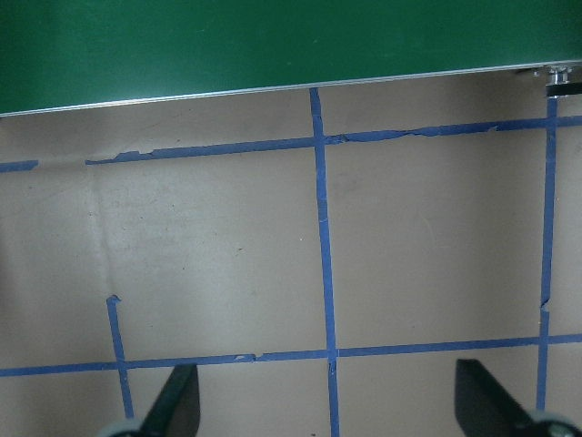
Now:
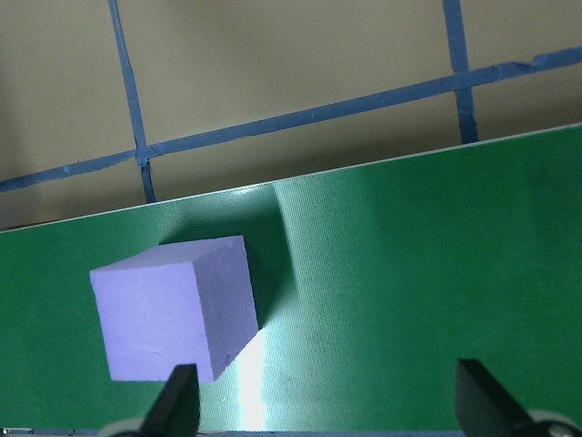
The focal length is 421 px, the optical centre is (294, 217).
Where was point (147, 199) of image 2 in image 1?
out of view
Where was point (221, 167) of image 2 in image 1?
out of view
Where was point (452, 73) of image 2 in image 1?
out of view
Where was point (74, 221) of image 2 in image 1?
out of view
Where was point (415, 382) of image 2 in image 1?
[252, 58]
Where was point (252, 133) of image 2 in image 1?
out of view
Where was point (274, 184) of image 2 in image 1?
out of view
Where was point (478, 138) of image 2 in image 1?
out of view
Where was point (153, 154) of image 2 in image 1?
out of view
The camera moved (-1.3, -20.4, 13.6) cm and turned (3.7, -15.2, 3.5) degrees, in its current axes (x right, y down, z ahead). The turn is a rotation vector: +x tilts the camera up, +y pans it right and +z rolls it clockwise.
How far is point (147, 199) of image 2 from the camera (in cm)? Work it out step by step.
Match in image 1: out of view, so can't triangulate
Estimated depth ≈ 34.4 cm
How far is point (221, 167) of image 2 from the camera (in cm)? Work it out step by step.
Match in image 1: out of view, so can't triangulate
Estimated depth ≈ 32.4 cm
